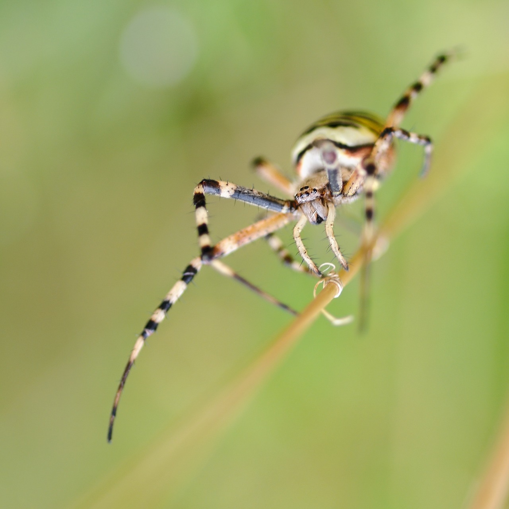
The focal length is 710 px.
Query: Work out how far the wasp spider at (x=315, y=196) is from the camera's viewpoint. Measure in inches.
Result: 2.0
Query: Work out how far the spot at (x=507, y=293) is from the camera's viewpoint. Measure in inches.
Result: 2.5
Query: Work out how far the spot at (x=27, y=53) is from the camera's viewpoint. Measure in inches.
Result: 2.6
Query: Work out how far the spot at (x=288, y=435) is from the camera's viewpoint. Measure in inches.
Result: 2.7
Query: Work out how far the spot at (x=51, y=70) is from the camera's viewpoint. Measure in inches.
Result: 2.7
